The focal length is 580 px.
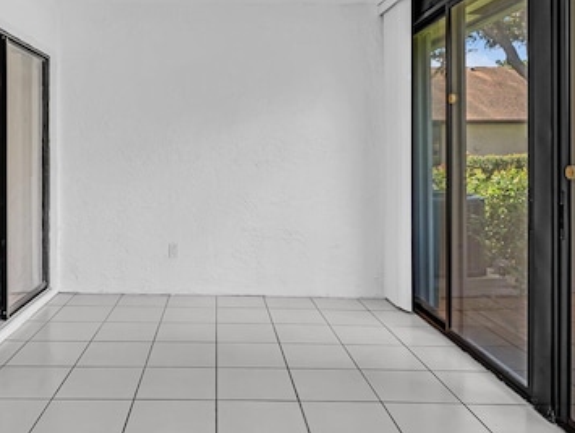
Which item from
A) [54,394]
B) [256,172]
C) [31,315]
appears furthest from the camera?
[256,172]

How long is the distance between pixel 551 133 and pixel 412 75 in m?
2.06

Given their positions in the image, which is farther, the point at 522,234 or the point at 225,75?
the point at 225,75

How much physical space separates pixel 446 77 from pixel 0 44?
10.1 feet

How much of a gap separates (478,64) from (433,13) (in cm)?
81

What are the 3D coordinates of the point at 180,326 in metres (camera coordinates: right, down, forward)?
(-0.79, 0.80, 4.21)

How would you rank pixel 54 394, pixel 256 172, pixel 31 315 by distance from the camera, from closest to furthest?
pixel 54 394 → pixel 31 315 → pixel 256 172

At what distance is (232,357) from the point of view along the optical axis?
11.9ft

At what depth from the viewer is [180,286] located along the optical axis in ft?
16.9

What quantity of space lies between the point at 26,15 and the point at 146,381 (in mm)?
2776

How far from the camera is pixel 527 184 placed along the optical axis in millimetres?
3146

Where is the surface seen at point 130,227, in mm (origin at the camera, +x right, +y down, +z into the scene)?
(-1405, 99, 5043)

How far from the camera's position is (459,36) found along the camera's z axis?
393 centimetres

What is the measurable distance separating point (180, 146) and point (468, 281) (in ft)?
8.44

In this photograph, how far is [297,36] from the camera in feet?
16.6

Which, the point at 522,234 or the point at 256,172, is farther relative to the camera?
the point at 256,172

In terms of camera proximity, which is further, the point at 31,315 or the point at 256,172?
the point at 256,172

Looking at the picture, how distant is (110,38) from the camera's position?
4916mm

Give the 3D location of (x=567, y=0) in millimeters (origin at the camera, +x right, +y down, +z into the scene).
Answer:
(1246, -975, 2711)

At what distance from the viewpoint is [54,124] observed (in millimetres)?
4796

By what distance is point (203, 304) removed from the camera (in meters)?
4.89

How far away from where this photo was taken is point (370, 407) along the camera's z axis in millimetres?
3007

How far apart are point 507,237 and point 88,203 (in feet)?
11.1
